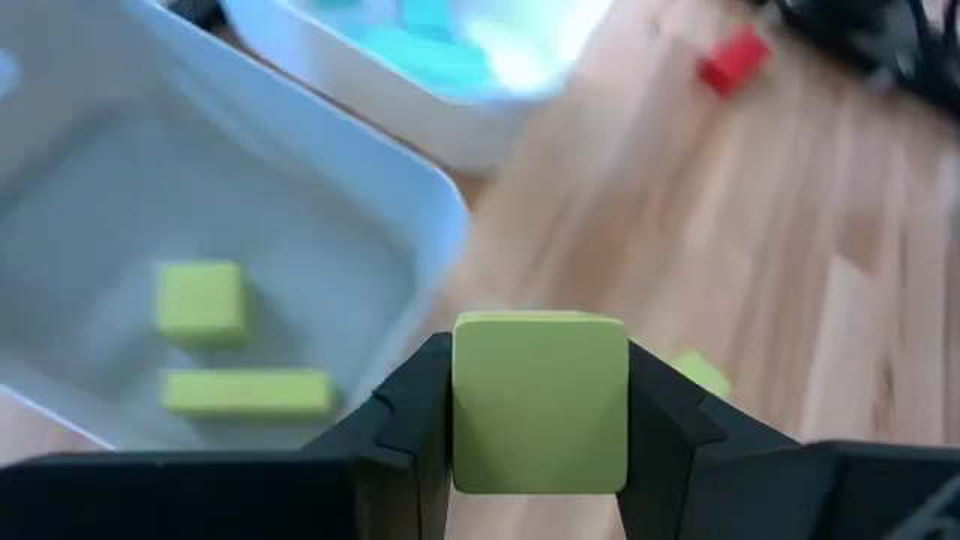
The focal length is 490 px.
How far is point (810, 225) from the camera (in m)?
0.34
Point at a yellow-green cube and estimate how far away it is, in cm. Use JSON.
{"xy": [201, 287], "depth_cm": 20.3}
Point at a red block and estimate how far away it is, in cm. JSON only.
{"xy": [731, 65], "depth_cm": 36.2}
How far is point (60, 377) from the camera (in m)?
0.20
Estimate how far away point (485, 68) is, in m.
0.30
